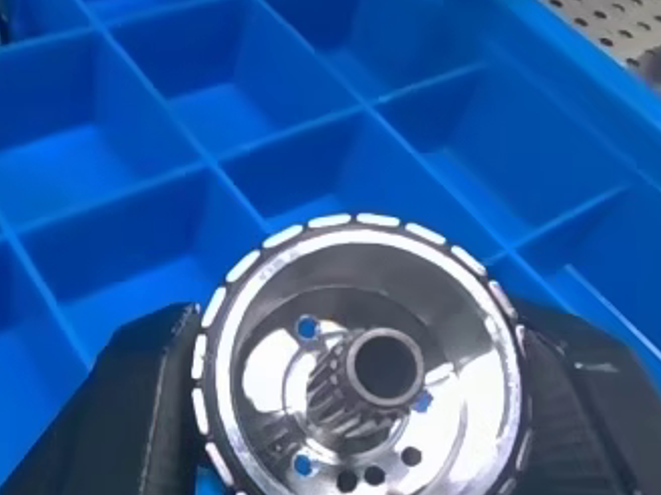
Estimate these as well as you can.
In this photo, does the spot at (134,288) lie less than 40 centimetres from the point the shot was taken from?
Yes
How far into the scene is the spot at (416,415), counting from the camera? Answer in centimetres. Round it.
9 centimetres
Is the spot at (321,95) nearer to the camera than the spot at (325,439), or the other way round?
The spot at (325,439)
Work out how far the spot at (134,288) is from the spot at (21,31). Answer in centimetres. Round it.
10 centimetres
What's the depth to the spot at (21,31)? Answer in centimetres. Round it.
24 centimetres
What distance is the spot at (456,93) from the camera at? Answer in centimetres. Round it.
25 centimetres
